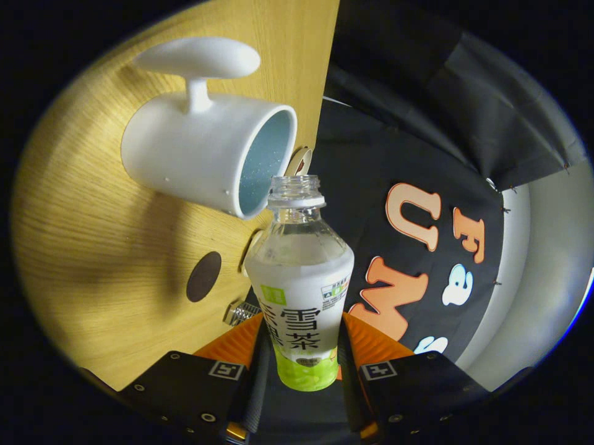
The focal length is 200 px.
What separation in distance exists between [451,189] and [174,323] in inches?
48.17

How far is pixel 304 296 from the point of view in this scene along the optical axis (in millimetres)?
89

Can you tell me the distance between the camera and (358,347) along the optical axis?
87 millimetres

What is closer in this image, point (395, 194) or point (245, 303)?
point (245, 303)

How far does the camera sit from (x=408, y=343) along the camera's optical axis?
0.618 meters

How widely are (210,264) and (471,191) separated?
4.271 ft

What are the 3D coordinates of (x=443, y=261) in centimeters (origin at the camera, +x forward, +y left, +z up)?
(72.2, -65.4, -19.6)

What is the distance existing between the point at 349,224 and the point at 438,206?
1.582 feet

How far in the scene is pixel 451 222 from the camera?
777mm

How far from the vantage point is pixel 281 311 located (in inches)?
3.78

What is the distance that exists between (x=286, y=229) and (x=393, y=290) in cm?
74.0

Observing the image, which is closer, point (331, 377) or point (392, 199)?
point (331, 377)

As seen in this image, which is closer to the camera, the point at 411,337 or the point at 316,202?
the point at 316,202

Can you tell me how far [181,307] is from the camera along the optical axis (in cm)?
25.2

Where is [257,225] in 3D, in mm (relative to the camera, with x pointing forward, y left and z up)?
(484, 97, -9)

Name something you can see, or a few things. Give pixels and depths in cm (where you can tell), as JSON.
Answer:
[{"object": "white cup", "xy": [195, 148]}, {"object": "dark round coaster", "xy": [204, 276], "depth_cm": 30.6}, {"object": "bottle", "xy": [301, 290], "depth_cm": 8.7}]

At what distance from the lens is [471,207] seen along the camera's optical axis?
822 millimetres

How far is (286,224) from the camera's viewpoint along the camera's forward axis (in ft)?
0.328
